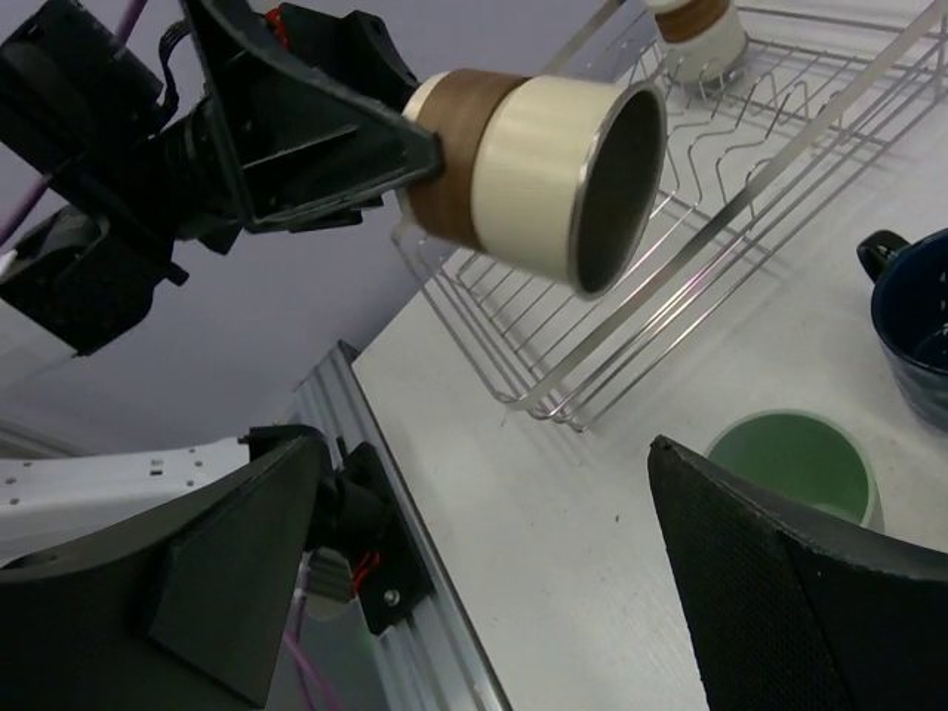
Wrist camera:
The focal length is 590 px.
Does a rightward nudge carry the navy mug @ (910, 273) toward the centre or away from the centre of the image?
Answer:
Away from the centre.
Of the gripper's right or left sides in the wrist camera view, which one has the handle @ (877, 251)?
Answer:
Right.
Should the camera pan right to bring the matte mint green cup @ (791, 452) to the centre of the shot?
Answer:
Yes.
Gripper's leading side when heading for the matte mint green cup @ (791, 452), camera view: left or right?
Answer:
Right.
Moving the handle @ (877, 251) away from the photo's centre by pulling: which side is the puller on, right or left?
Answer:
Right.
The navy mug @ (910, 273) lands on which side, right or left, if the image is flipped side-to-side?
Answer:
Left.
